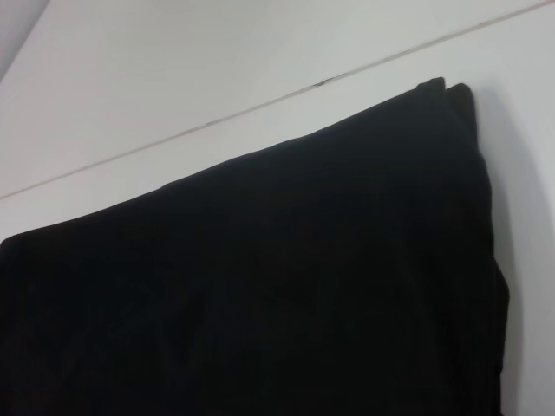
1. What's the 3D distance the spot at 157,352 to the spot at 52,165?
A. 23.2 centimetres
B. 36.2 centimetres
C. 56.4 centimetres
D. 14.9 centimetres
B
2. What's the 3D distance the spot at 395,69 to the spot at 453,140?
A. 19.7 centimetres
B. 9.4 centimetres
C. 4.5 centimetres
B
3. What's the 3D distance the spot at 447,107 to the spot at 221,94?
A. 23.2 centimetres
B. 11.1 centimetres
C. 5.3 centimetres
A
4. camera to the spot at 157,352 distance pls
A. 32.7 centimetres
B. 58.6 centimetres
A
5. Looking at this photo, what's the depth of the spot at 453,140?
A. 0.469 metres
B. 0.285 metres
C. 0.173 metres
B
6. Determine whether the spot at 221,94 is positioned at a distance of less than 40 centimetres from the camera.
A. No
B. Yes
A
